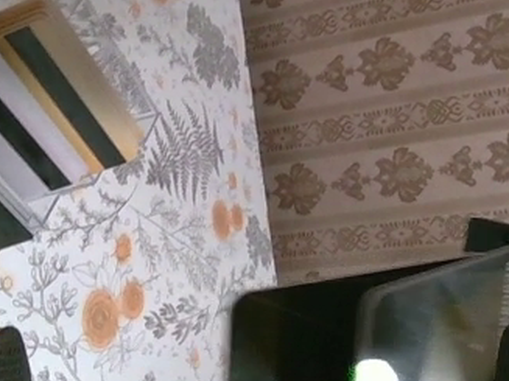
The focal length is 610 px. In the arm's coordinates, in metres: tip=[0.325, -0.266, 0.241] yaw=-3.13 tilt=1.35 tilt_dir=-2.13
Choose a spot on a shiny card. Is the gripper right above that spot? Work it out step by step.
Shiny card: at (439, 372)
Going straight down, the gripper lands at: (261, 353)
Error right in the picture ≈ 0.017 m
Error up in the picture ≈ -0.003 m
Picture right, in the arm's axes = (cos(yaw), sin(yaw)) = (cos(-3.13), sin(-3.13)) = (-1.000, -0.012)
Picture up, in the arm's axes = (-sin(yaw), cos(yaw)) = (0.012, -1.000)
Move = error right × picture right + error up × picture up = 0.017 × (-1.000, -0.012) + (-0.003) × (0.012, -1.000) = (-0.017, 0.003) m
New position = tip + move = (0.325, -0.266) + (-0.017, 0.003) = (0.308, -0.263) m
Length of the move = √((-0.017)² + 0.003²) = 0.017 m
Lined up (within 0.02 m)? 0.017 < 0.02, so yes
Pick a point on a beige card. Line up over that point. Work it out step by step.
Beige card: at (81, 90)
Going straight down, the gripper lands at: (261, 353)
Error right in the picture ≈ 0.090 m (measured in the arm's xy plane; from this camera angle, the point appears left of the landing spot)
Error up in the picture ≈ 0.136 m
Picture right, in the arm's axes = (cos(yaw), sin(yaw)) = (cos(-3.13), sin(-3.13)) = (-1.000, -0.012)
Picture up, in the arm's axes = (-sin(yaw), cos(yaw)) = (0.012, -1.000)
Move = error right × picture right + error up × picture up = 0.090 × (-1.000, -0.012) + 0.136 × (0.012, -1.000) = (-0.088, -0.137) m
New position = tip + move = (0.325, -0.266) + (-0.088, -0.137) = (0.237, -0.403) m
Length of the move = √((-0.088)² + (-0.137)²) = 0.163 m
Lined up before moving (within 0.02 m)? 0.163 ≥ 0.02, so no
